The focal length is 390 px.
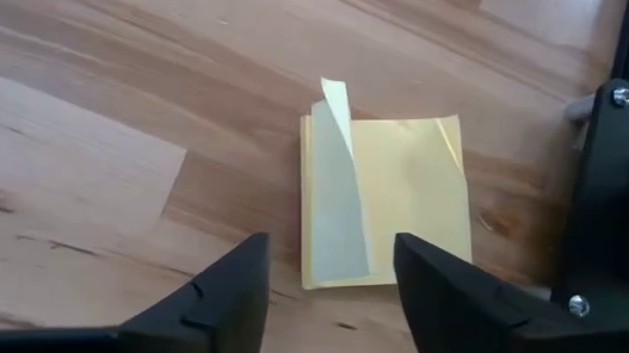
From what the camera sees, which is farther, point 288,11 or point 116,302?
point 288,11

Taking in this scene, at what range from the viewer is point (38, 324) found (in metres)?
0.148

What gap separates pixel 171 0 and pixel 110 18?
0.092 feet

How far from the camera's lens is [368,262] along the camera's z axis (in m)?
0.171

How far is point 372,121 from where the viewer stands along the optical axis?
7.17 inches

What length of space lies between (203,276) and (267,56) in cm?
13.1

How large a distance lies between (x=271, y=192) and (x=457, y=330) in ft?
0.371

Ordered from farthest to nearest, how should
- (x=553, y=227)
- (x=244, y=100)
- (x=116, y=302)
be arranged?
1. (x=553, y=227)
2. (x=244, y=100)
3. (x=116, y=302)

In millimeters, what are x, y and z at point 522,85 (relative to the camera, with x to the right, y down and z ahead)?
(110, -48, 208)

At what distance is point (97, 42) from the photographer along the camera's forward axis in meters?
0.167

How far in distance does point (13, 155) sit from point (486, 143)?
216 millimetres

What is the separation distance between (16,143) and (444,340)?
0.574ft

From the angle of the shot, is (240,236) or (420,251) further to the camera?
(240,236)

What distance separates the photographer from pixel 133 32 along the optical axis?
171 millimetres

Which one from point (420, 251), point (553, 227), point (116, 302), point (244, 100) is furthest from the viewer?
point (553, 227)

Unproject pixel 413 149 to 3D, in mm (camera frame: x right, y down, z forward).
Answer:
(46, -12, 183)

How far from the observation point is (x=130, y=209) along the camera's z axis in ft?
0.527

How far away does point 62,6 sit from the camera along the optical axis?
0.166 metres

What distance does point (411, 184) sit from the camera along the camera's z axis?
18.0cm

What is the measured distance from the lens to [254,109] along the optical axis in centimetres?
17.8

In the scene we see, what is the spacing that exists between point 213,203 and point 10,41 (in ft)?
0.363

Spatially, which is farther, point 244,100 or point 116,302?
point 244,100

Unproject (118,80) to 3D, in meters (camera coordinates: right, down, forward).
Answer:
(-0.086, -0.042, 0.167)
